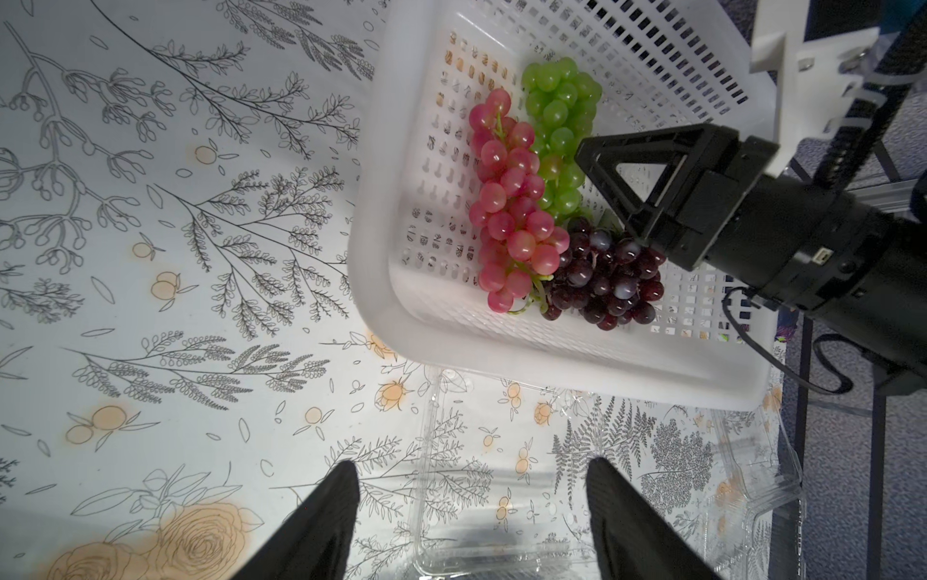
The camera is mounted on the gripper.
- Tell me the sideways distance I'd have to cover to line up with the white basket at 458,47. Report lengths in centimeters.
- Left: 0.7 cm.
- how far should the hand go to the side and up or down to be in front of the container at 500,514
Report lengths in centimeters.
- Right: 2.6 cm, down: 18.6 cm.
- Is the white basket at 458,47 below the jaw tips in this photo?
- No.
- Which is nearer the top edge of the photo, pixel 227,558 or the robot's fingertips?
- The robot's fingertips.
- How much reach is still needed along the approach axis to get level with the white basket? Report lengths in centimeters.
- 23.1 cm.
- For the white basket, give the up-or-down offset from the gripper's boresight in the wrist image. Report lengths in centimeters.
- Up: 12.9 cm.
